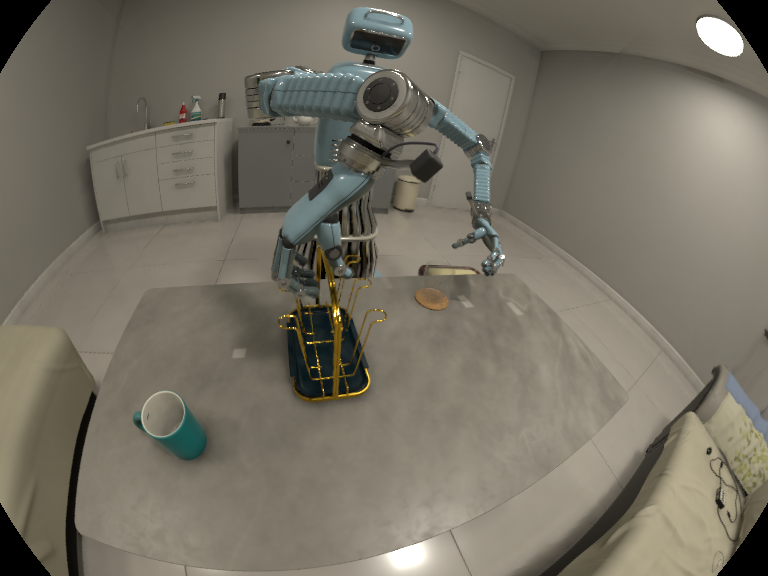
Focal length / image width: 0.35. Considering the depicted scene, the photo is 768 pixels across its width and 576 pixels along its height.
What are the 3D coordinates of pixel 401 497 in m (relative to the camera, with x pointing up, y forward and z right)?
(-0.312, 0.308, 0.026)

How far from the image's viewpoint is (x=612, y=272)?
2041 millimetres

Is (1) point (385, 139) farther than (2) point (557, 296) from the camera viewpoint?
No

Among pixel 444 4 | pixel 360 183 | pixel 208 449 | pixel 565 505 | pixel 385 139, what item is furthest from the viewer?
pixel 444 4

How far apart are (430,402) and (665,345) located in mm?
2733

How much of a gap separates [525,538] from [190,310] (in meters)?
1.216

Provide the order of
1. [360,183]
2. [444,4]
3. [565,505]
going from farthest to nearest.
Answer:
[444,4], [565,505], [360,183]

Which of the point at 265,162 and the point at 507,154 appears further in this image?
the point at 507,154

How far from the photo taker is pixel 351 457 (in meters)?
0.354

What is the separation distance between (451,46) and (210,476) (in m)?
3.620

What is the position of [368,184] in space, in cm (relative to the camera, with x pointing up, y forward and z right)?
(11.4, 27.7, -1.7)

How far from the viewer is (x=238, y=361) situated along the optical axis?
0.459 meters

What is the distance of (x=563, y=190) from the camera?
2.529m

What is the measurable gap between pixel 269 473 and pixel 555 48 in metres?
4.451

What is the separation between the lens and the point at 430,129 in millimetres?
2628

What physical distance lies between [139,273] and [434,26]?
3560 mm

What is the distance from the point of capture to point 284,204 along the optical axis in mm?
2259

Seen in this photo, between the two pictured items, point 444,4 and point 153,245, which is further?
point 444,4

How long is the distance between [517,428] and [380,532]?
0.323m

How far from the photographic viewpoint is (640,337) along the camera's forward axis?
61.80 inches

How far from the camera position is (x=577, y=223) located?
2.416 meters

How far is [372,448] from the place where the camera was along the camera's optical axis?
1.224 feet

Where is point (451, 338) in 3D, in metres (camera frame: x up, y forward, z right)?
(-0.123, 0.622, 0.164)
